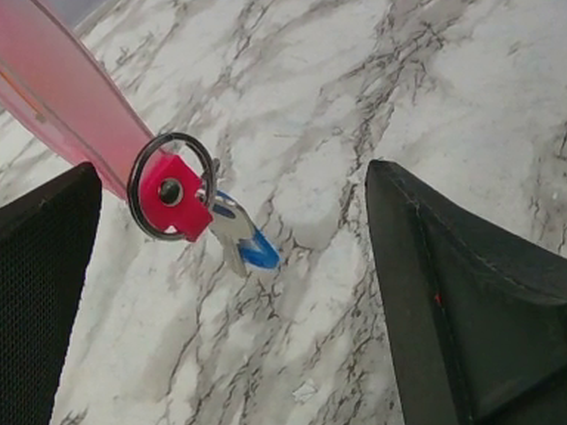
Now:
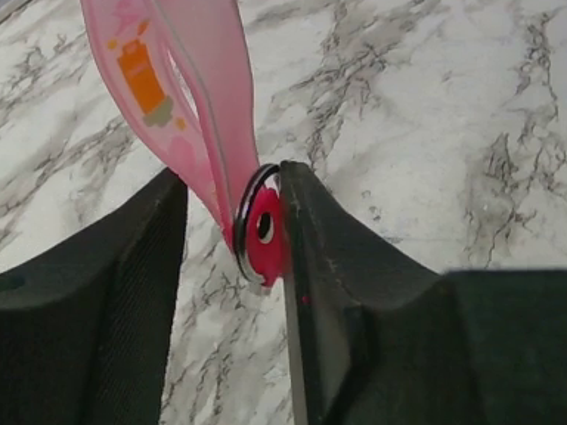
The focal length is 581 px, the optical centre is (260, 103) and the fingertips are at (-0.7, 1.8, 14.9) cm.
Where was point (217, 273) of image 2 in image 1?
[253, 280]
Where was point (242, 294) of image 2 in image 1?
[277, 302]
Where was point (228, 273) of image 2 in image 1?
[263, 280]
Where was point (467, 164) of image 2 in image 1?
[534, 146]
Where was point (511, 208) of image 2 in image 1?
out of view
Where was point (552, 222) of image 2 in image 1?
out of view
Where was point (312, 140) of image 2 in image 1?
[359, 132]
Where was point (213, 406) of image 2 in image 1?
out of view
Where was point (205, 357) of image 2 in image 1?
[235, 371]
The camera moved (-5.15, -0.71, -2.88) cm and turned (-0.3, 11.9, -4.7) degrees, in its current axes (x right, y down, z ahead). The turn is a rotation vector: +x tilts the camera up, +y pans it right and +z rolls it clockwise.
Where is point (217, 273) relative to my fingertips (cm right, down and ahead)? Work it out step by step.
Same point in image 1: (253, 280)
Lens distortion: small
Without the rotation = (253, 280) rotated by (0.3, -11.9, 4.7) degrees = (116, 275)
Disparity in x = 116 - 217 = -101 px
Pixels from centre = 116 - 260 = -144 px
Depth = (focal length * move right - pixels from centre * move ahead) / disparity = (581 * (-5.15) - (-144) * (-2.88)) / (-101) = (-2992.15 - 414.72) / (-101) = -3406.87 / (-101) = 33.7 cm
Right of the camera = (x - centre x) * depth / focal length = (217 - 260) * 33.7 / 581 = -2.5 cm
Down from the camera = (y - centre y) * depth / focal length = (273 - 103) * 33.7 / 581 = 9.9 cm
From the fingertips = (right, down, depth) - fingertips = (-2.5, 9.9, 33.7) - (-0.7, 1.8, 14.9) = (-1.8, 8.1, 18.8) cm
Between the fingers? no
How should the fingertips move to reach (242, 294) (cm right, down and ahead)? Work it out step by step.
Same point in image 1: (277, 302)
Lens distortion: small
Without the rotation = (277, 302) rotated by (0.3, -11.9, 4.7) degrees = (139, 298)
Disparity in x = 139 - 242 = -103 px
Pixels from centre = 139 - 260 = -121 px
Depth = (focal length * move right - pixels from centre * move ahead) / disparity = (581 * (-5.15) - (-121) * (-2.88)) / (-103) = (-2992.15 - 348.48) / (-103) = -3340.63 / (-103) = 32.4 cm
Right of the camera = (x - centre x) * depth / focal length = (242 - 260) * 32.4 / 581 = -1.0 cm
Down from the camera = (y - centre y) * depth / focal length = (294 - 103) * 32.4 / 581 = 10.7 cm
From the fingertips = (right, down, depth) - fingertips = (-1.0, 10.7, 32.4) - (-0.7, 1.8, 14.9) = (-0.3, 8.9, 17.5) cm
Between the fingers? no
